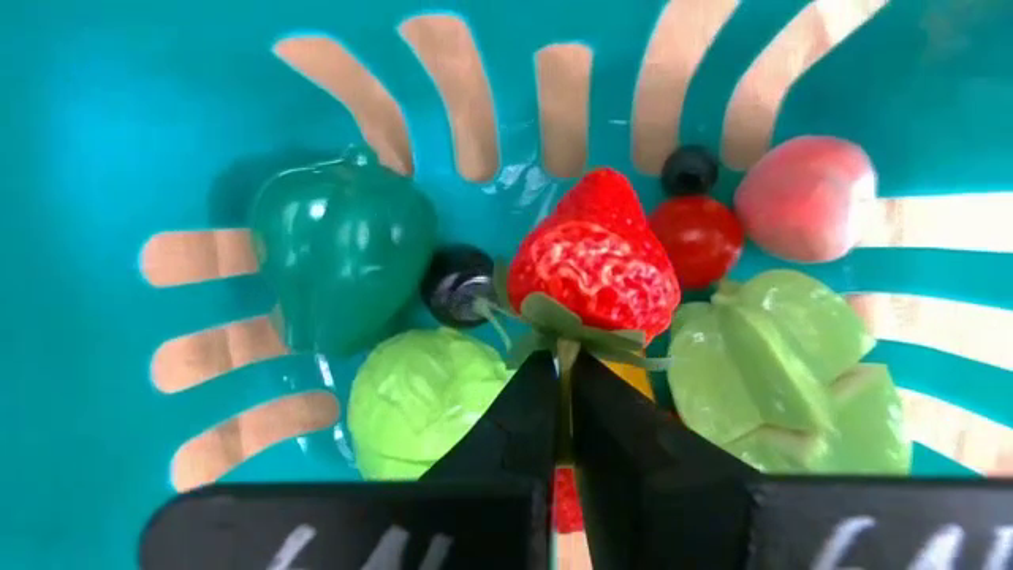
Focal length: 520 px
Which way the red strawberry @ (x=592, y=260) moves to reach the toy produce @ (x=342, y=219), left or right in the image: left.
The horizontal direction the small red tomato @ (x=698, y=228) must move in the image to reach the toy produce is left.
